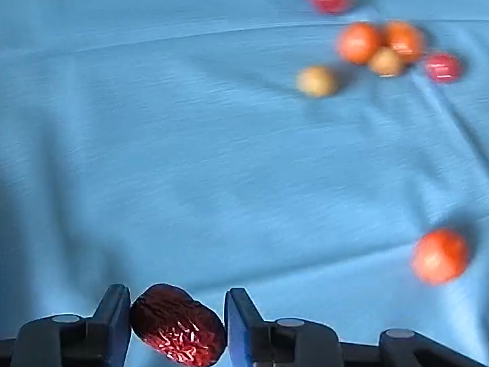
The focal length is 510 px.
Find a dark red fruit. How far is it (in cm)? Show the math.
Location: (170, 321)
Opposite edges: (161, 353), (196, 301)
Span in the image = √((196 − 161)² + (353 − 301)²) = 63 px
True span ≈ 1.7 cm
Distance = focal length × true span ÷ span in the image = 510 × 1.7 ÷ 63 = 13.8 cm
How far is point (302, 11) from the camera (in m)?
0.436
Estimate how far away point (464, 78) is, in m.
0.414
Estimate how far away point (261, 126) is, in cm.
36.5
